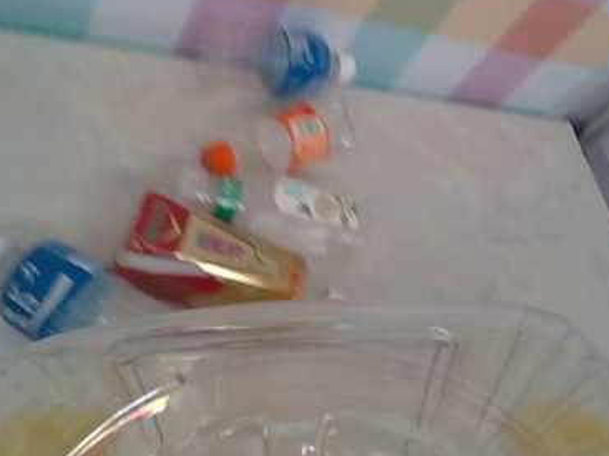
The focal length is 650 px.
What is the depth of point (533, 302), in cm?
68.7
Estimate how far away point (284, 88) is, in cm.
64.5
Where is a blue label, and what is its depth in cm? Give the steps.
Location: (43, 284)
Endpoints: (30, 337), (74, 249)
Span in the image = √((74 - 30)² + (337 - 249)²) = 98 px
Actual span ≈ 6.2 cm
Distance = focal length × actual span / span in the image = 650 × 6.2 / 98 = 41.1 cm
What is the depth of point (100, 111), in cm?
57.2
